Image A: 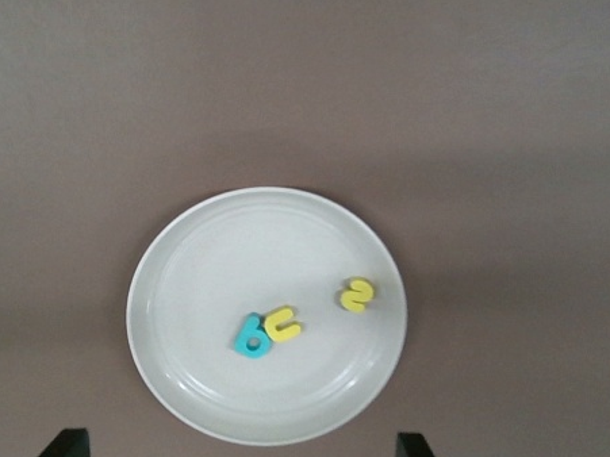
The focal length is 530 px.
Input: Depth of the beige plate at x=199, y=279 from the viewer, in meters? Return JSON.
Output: {"estimate_m": 0.378}
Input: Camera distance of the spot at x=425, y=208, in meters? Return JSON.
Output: {"estimate_m": 0.383}
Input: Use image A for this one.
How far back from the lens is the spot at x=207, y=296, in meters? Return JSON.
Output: {"estimate_m": 0.382}
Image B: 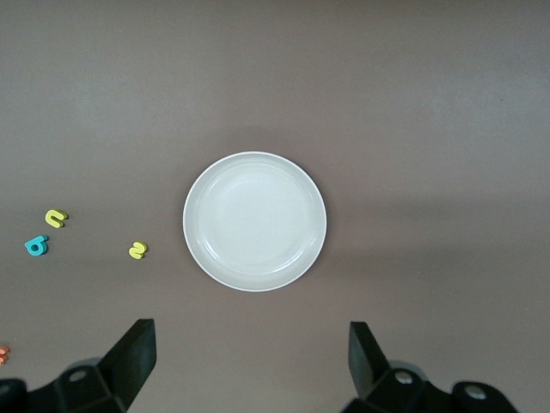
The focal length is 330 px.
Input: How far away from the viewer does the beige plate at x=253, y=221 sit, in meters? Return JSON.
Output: {"estimate_m": 0.480}
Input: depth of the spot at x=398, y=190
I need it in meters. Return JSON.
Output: {"estimate_m": 0.473}
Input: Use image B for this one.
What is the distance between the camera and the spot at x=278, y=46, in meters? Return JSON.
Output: {"estimate_m": 0.440}
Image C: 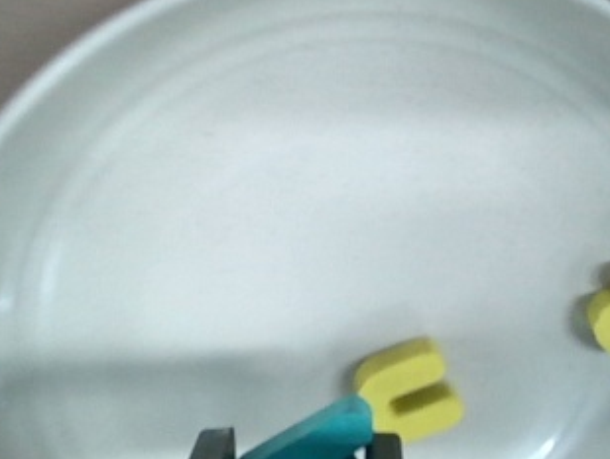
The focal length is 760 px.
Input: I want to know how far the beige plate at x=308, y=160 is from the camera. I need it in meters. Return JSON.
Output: {"estimate_m": 0.173}
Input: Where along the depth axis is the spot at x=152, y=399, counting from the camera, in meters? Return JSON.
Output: {"estimate_m": 0.196}
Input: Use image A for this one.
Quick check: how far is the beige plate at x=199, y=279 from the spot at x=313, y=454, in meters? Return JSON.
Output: {"estimate_m": 0.178}
